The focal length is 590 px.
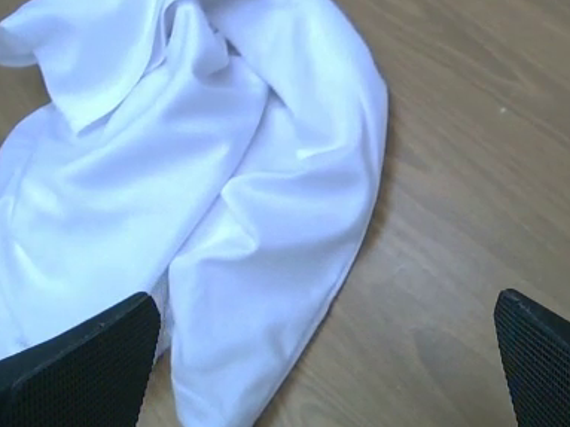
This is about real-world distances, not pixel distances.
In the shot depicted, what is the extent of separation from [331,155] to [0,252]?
198 millimetres

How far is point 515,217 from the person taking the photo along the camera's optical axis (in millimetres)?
292

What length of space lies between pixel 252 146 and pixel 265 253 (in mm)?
70

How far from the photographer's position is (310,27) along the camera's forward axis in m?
0.341

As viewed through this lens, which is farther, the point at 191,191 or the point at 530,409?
the point at 191,191

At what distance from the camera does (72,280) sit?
33.2 centimetres

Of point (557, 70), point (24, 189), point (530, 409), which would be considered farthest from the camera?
point (24, 189)

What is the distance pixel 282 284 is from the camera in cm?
30.1

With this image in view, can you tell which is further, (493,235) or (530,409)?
(493,235)

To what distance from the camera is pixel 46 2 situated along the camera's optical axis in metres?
0.361

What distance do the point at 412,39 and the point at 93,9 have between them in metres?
0.192

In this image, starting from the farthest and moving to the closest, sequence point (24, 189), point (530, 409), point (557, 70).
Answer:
point (24, 189), point (557, 70), point (530, 409)

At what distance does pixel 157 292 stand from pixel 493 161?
0.629 feet

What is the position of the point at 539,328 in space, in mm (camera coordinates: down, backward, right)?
(23, -113, 51)

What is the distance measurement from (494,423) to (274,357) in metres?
0.111

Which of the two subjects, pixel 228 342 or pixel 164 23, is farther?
pixel 164 23

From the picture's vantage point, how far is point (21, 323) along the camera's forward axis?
33.4 cm

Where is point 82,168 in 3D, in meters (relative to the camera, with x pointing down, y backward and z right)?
(-0.023, -0.322, -0.106)

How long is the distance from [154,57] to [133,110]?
3.6cm

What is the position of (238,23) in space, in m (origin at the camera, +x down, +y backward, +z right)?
(-0.113, -0.354, -0.027)

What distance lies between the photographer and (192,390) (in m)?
0.290

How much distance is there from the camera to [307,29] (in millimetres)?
341

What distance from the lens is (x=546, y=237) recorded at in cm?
28.2
